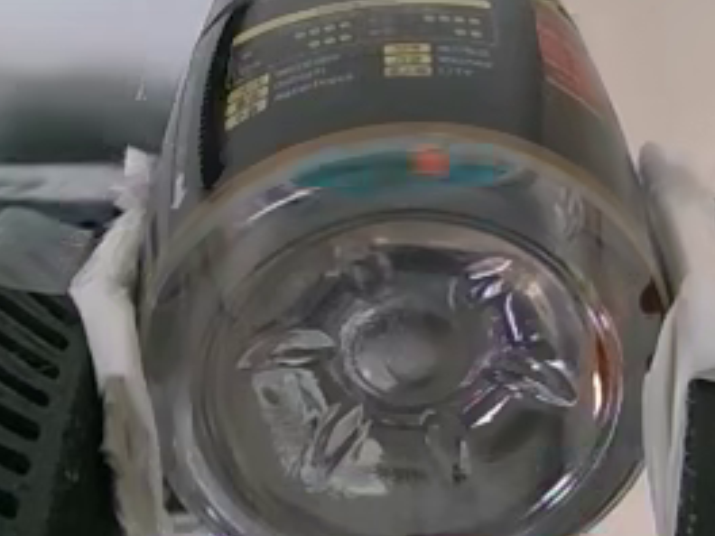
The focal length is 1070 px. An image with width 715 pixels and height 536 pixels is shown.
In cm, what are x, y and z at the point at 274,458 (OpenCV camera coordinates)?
(-0.8, 2.0, 11.2)

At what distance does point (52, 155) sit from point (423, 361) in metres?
1.44

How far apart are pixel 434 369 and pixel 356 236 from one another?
0.02 m

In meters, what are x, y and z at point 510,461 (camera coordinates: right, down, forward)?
(0.016, 0.020, 0.112)

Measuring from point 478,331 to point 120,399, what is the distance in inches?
1.37

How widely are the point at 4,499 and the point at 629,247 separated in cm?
5.8

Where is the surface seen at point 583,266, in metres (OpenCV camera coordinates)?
(0.022, 0.000, 0.102)

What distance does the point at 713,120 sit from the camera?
0.45 m

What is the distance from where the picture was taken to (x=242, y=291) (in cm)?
10.5

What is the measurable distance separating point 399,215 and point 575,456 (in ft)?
0.11

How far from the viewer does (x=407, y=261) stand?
4.10 inches

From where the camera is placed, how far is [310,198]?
0.330 ft

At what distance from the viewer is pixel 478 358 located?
109 mm

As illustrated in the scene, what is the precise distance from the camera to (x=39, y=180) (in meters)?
1.12

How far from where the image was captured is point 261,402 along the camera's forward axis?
11.1cm

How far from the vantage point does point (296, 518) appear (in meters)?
0.11

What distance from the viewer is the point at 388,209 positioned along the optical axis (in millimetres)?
101
